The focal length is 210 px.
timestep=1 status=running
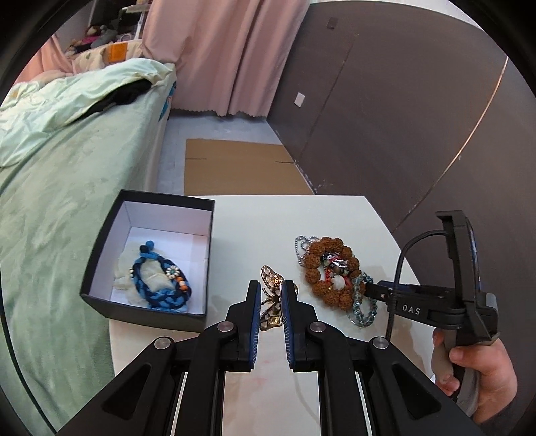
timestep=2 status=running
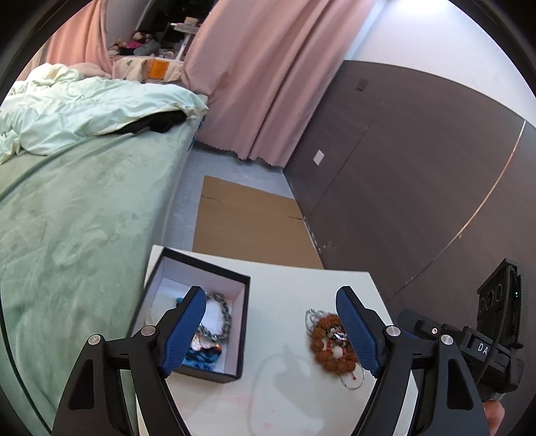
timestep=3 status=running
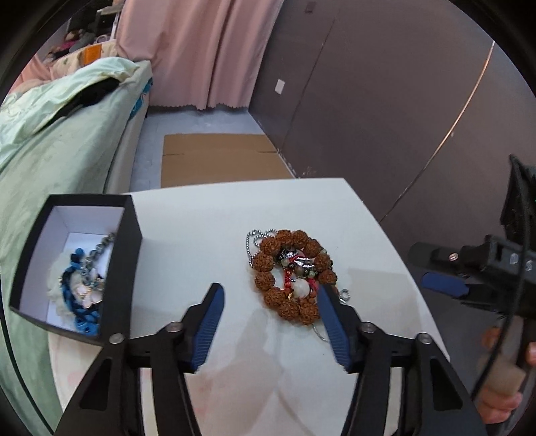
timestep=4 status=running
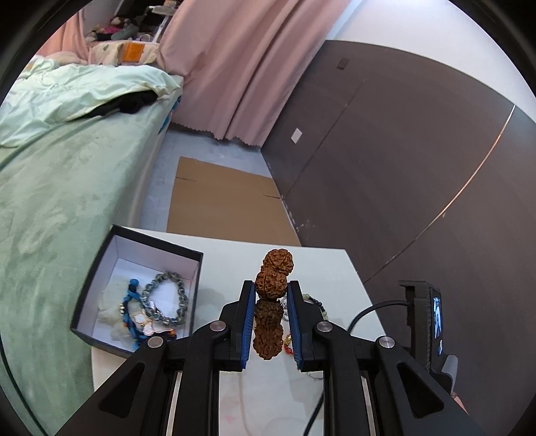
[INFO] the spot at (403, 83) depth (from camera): 58.1 cm
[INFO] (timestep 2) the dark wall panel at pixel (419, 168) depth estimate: 63.9 cm
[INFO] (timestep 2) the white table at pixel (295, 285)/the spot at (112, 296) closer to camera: the spot at (112, 296)
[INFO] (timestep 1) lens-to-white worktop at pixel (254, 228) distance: 26.4 cm
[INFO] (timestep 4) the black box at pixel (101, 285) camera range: 15.0 cm
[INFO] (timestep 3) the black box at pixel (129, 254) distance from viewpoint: 14.0 cm
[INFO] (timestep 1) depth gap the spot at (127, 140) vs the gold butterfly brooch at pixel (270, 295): 19.4 cm
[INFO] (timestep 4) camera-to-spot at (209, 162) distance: 124.2 cm
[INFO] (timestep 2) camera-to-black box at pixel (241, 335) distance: 17.8 cm
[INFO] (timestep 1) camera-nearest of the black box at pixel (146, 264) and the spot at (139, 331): the spot at (139, 331)
